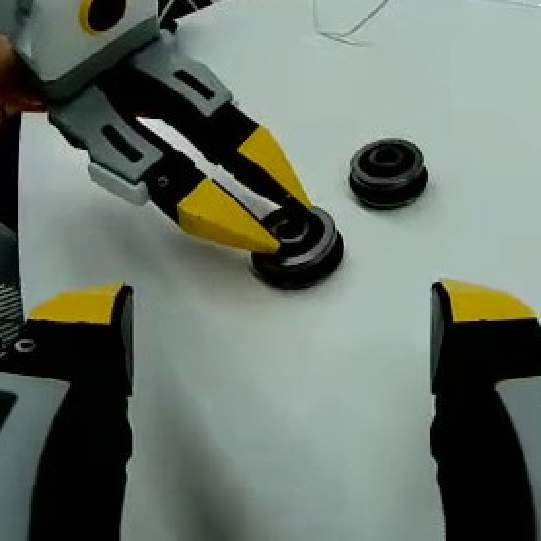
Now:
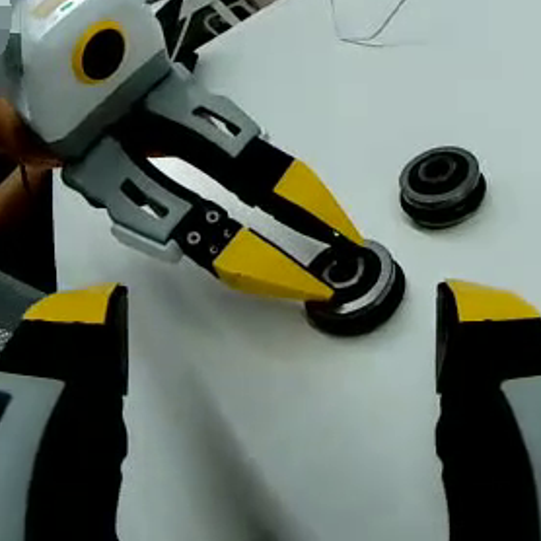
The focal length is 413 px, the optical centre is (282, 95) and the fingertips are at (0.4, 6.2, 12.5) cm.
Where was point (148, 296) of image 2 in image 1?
[107, 233]
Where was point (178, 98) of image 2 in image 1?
[162, 60]
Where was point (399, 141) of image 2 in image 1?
[355, 125]
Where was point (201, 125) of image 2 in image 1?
[180, 86]
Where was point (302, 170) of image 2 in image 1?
[265, 136]
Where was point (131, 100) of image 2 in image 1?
[120, 55]
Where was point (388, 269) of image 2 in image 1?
[329, 234]
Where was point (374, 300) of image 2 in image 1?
[315, 258]
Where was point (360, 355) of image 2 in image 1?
[298, 307]
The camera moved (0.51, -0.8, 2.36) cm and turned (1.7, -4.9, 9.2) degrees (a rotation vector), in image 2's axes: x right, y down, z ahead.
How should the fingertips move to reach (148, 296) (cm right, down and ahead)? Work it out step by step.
In image 1: (107, 233)
Lens distortion: too large to triangulate
Depth by eye ≈ 22.3 cm
Right of the camera ≈ -8.2 cm
Down from the camera ≈ 12.4 cm
Offset = (right, down, depth) − fingertips = (-8.2, 12.4, 22.3) − (0.4, 6.2, 12.5) = (-8.6, 6.2, 9.8) cm
Would closing now pinch that exact spot? no
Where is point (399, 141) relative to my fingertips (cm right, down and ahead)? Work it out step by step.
In image 1: (355, 125)
Lens distortion: too large to triangulate
Depth by eye ≈ 26.1 cm
Right of the camera ≈ 7.7 cm
Down from the camera ≈ 3.0 cm
Offset = (right, down, depth) − fingertips = (7.7, 3.0, 26.1) − (0.4, 6.2, 12.5) = (7.3, -3.2, 13.6) cm
Would closing now pinch that exact spot? no
